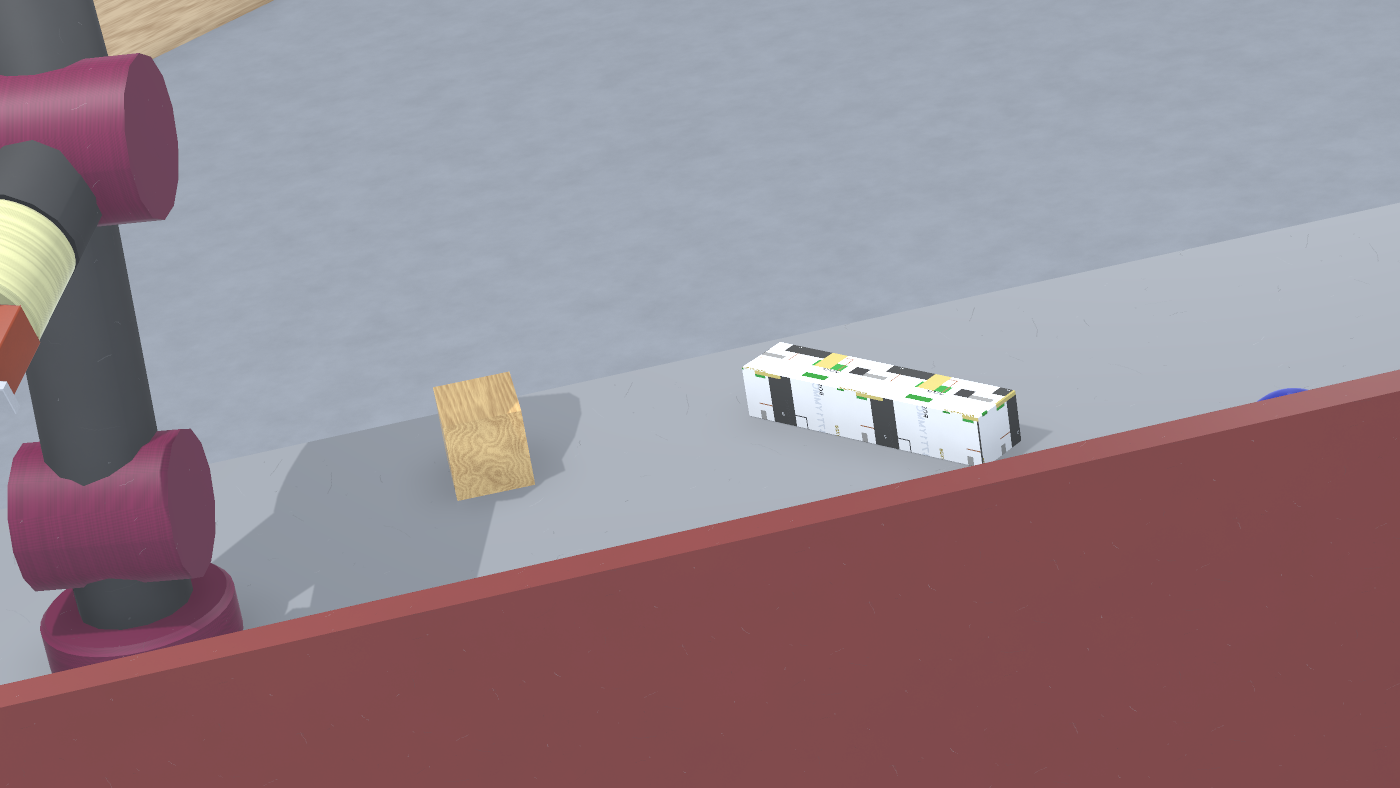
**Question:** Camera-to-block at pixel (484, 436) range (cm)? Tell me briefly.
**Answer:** I'd say 218 cm.

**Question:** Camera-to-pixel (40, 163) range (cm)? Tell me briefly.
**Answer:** I'd say 178 cm.

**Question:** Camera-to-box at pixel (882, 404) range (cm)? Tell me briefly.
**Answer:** I'd say 216 cm.

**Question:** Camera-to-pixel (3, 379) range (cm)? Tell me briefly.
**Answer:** I'd say 173 cm.

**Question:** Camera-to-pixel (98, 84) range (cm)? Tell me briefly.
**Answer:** I'd say 180 cm.

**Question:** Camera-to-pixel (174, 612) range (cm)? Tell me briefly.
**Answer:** I'd say 203 cm.

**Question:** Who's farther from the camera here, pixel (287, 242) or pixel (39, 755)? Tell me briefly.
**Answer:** Farther: pixel (287, 242)

